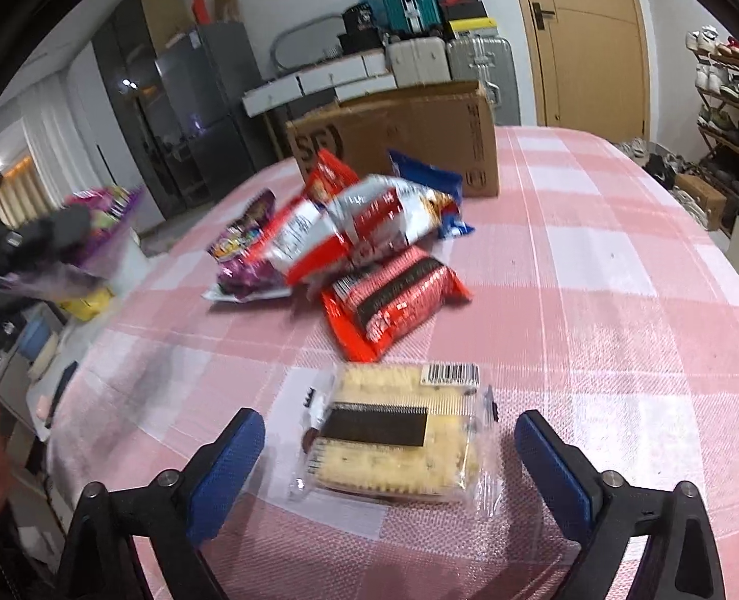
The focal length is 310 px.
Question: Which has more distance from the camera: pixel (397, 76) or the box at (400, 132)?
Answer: pixel (397, 76)

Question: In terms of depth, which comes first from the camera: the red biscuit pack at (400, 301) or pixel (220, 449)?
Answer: pixel (220, 449)

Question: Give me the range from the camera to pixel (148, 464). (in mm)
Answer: approximately 166 mm

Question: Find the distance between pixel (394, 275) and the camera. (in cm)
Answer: approximately 19.3 cm

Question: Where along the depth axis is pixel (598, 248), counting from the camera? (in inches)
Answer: approximately 7.7 in

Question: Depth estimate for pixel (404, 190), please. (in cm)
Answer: approximately 19.7 cm

